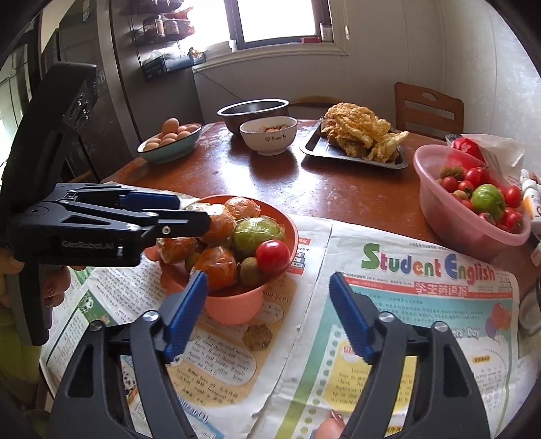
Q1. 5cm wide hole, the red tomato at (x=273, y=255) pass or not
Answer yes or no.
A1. Yes.

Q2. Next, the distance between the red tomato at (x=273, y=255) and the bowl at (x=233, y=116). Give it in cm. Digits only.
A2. 39.9

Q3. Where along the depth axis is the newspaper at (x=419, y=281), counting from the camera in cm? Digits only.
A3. 15.8

